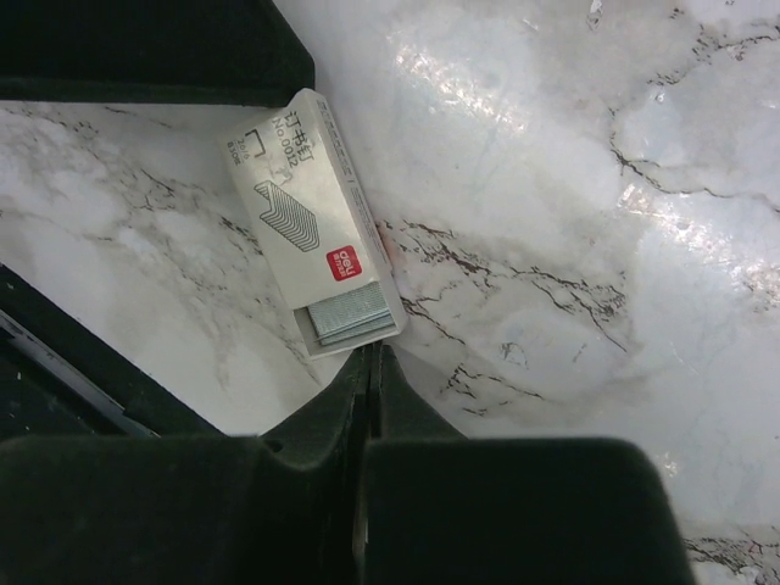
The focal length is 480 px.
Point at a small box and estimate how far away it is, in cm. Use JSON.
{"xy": [288, 159], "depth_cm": 13.1}
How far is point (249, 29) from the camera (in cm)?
11.1
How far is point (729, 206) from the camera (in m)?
0.12
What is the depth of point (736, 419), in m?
0.13
